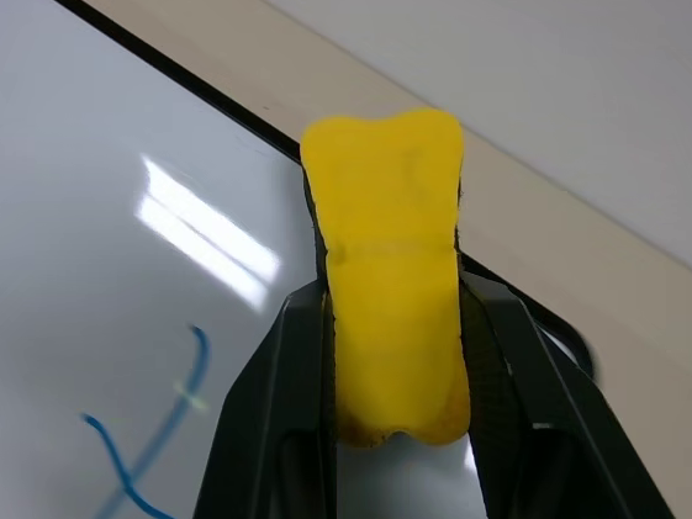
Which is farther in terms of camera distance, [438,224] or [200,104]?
[200,104]

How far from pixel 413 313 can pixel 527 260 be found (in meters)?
0.06

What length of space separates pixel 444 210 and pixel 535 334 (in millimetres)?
33

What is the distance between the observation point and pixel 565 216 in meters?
0.14

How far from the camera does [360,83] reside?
0.485 feet

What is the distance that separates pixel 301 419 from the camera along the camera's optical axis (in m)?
0.06

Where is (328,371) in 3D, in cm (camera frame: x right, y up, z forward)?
(-0.3, -1.8, 7.7)

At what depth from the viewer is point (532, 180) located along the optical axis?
143 mm

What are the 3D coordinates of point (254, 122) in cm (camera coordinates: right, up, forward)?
(-2.6, 4.0, 14.0)

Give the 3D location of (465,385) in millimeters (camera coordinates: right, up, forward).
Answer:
(22, -23, 89)

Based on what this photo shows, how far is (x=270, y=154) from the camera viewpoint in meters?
0.14

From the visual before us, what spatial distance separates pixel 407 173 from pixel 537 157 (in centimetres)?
6.4

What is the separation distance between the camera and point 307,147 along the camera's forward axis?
0.11 meters

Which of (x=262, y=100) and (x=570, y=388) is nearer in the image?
(x=570, y=388)

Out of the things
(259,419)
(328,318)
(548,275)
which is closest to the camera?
(259,419)

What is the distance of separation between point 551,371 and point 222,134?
0.349 ft

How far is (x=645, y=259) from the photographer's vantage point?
14.1 cm

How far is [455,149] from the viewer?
0.10 metres

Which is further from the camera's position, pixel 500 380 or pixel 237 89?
pixel 237 89

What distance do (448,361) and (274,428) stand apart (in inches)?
1.52

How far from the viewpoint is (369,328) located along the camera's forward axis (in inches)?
3.59

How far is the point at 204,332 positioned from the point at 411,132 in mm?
69

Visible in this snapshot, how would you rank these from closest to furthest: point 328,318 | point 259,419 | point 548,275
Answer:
point 259,419
point 328,318
point 548,275
